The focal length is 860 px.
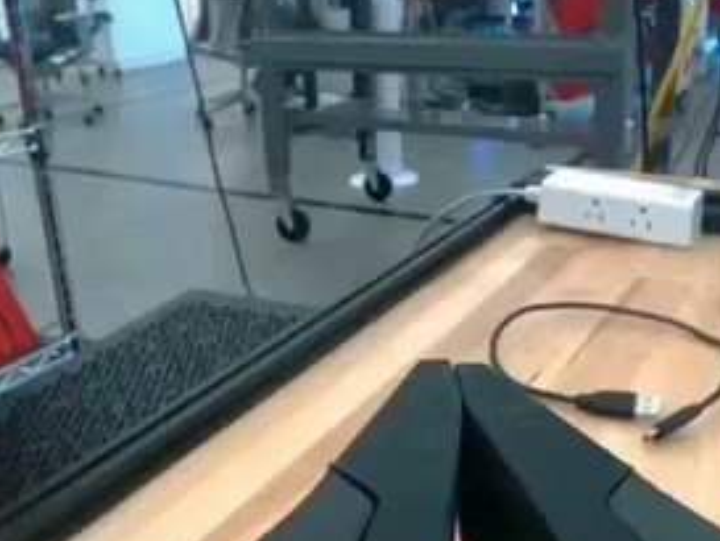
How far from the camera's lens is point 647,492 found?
70 mm

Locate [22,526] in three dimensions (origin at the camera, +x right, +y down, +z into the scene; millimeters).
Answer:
(-146, 111, 376)

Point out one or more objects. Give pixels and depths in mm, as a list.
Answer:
- grey desk (439, 51): 2276 mm

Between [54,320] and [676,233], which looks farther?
[54,320]

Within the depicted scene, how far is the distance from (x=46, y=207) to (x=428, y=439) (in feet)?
4.35

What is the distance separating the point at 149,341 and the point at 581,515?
2.951 ft

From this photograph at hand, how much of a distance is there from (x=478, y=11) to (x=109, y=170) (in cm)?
171.2

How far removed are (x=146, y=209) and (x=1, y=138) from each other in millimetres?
1993

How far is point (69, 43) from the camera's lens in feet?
15.33

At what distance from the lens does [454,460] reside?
7.7 centimetres

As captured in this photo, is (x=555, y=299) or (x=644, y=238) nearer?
(x=555, y=299)

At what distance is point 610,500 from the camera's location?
0.07 m

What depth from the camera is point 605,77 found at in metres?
2.08

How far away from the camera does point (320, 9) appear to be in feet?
9.64

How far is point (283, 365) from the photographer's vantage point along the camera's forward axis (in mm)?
517

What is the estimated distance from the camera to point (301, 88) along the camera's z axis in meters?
3.18

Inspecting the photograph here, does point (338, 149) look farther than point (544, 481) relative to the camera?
Yes

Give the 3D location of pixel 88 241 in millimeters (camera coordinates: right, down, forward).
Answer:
(-911, -98, 2902)
